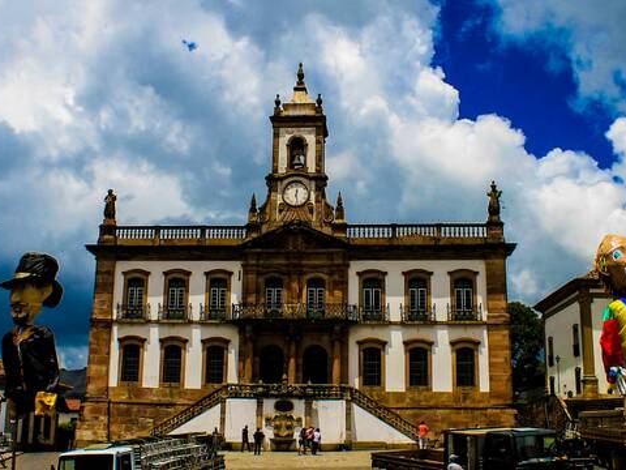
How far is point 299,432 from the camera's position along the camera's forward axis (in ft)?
114

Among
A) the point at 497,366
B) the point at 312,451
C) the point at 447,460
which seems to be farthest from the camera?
the point at 497,366

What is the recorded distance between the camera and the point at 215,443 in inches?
959

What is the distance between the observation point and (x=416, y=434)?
34914 mm

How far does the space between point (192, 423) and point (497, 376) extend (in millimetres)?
13439

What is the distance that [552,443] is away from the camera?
18.8 meters

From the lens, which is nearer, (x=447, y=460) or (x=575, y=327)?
(x=447, y=460)

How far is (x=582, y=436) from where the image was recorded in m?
28.2

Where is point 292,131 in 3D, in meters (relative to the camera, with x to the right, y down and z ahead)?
(-0.97, -4.97, 41.99)

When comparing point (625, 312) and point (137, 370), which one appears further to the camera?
point (137, 370)

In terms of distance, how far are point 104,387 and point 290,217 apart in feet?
37.2

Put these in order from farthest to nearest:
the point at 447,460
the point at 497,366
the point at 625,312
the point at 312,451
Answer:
the point at 497,366 > the point at 312,451 > the point at 447,460 > the point at 625,312

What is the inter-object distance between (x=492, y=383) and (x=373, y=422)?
21.2 ft

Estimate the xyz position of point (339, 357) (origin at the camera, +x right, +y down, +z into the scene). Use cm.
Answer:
(117, 536, 3851)

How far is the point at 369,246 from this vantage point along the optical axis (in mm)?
39806

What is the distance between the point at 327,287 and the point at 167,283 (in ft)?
24.4

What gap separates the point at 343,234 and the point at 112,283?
10890mm

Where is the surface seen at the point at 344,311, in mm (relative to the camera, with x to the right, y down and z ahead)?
(1415, 3382, 38858)

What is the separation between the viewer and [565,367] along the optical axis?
43.5m

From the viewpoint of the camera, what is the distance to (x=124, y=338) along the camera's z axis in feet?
130

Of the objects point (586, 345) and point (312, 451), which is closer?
point (312, 451)

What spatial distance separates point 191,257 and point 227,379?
5840 millimetres

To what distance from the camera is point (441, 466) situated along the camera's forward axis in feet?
61.3
